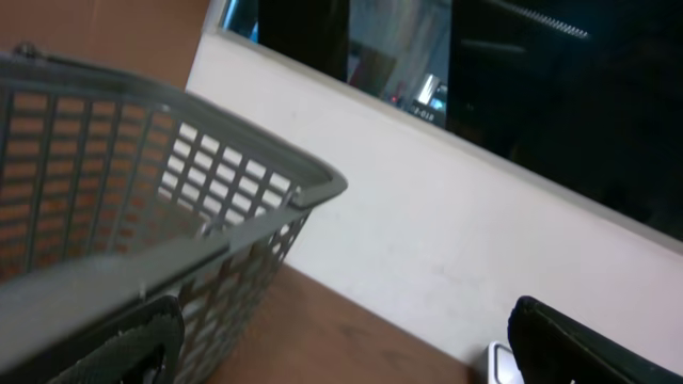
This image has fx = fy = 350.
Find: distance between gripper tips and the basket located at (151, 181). 43.8 centimetres.
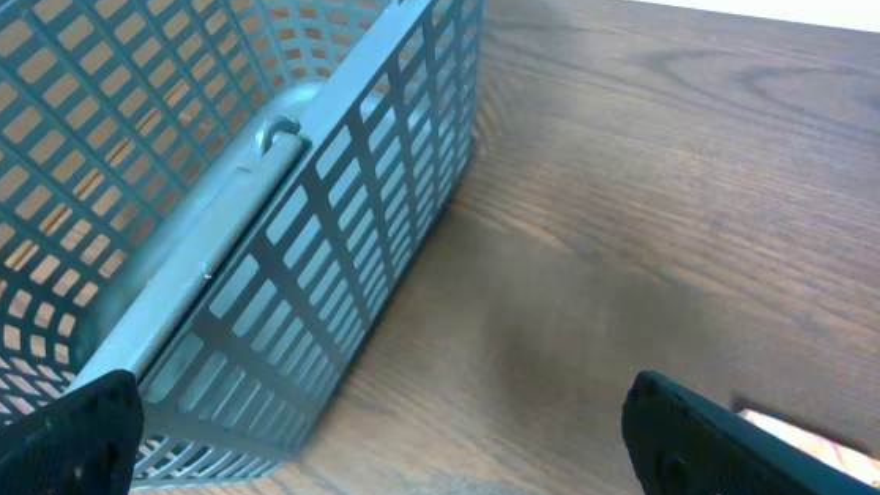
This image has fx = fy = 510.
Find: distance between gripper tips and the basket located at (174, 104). 42.5 centimetres.
